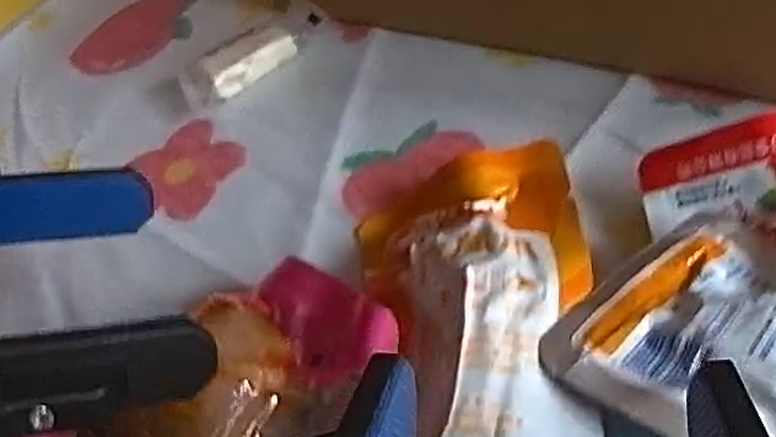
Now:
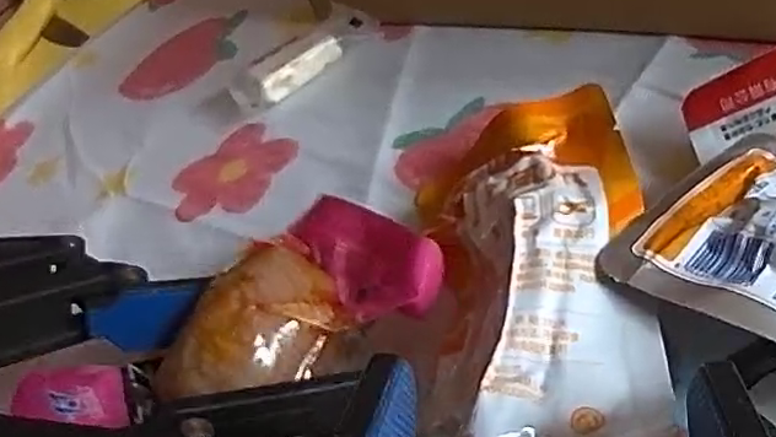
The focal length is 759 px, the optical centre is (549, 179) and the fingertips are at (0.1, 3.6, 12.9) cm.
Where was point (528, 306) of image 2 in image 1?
[474, 386]
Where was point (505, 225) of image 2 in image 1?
[454, 292]
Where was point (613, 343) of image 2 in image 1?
[555, 432]
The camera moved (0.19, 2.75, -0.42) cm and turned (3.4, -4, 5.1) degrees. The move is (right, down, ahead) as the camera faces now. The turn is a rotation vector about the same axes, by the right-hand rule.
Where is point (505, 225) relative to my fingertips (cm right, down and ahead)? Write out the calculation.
Same point in image 1: (454, 292)
Lens distortion: small
Without the rotation = (454, 292) rotated by (-3.4, 4, -5.1) degrees = (519, 343)
Parallax in y = 343 - 225 = 118 px
Pixels from centre = 343 - 179 = 164 px
Depth = (focal length · move down - pixels from centre · move ahead) / parallax = (759 · 2.75 - 164 · (-0.42)) / 118 = (2087.25 - (-68.88)) / 118 = 2156.13 / 118 = 18.3 cm
Right of the camera = (x - centre x) · depth / focal length = (505 - 549) · 18.3 / 759 = -1.1 cm
Down from the camera = (y - centre y) · depth / focal length = (225 - 179) · 18.3 / 759 = 1.1 cm
Offset = (right, down, depth) - fingertips = (-1.1, 1.1, 18.3) - (0.1, 3.6, 12.9) = (-1.2, -2.5, 5.4) cm
Between the fingers? no
